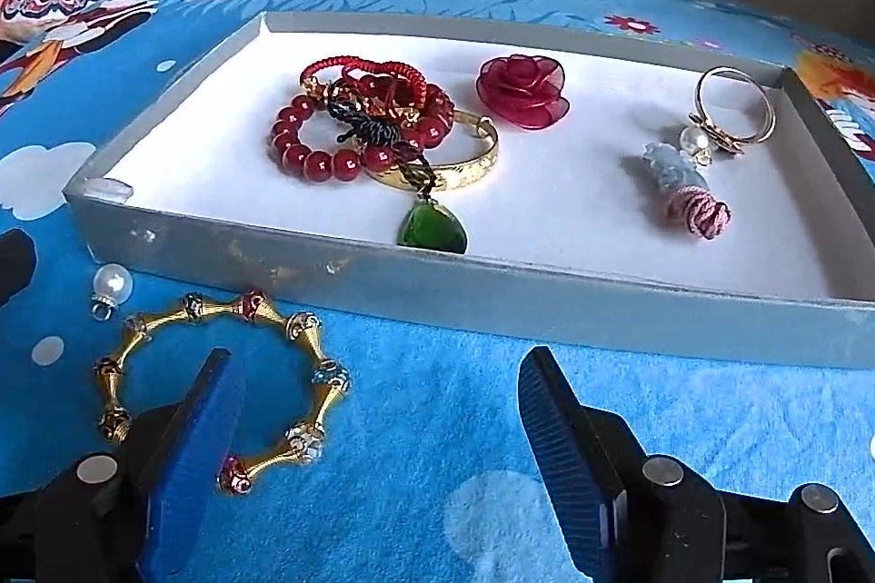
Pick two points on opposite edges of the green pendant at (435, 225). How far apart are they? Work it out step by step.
Physical size ≈ 2.1 cm
Opposite edges: (403, 220), (464, 230)
Apparent size = √((464 − 403)² + (230 − 220)²) = 62 px
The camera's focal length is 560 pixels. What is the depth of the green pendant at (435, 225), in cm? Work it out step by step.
Depth = focal length × physical size / apparent size = 560 × 2.1 / 62 = 19.0 cm
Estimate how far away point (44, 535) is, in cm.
5.7
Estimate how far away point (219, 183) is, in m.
0.220
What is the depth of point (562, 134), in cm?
23.5
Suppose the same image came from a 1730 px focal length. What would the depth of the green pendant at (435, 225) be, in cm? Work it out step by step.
Depth = focal length × physical size / apparent size = 1730 × 2.1 / 62 = 58.6 cm
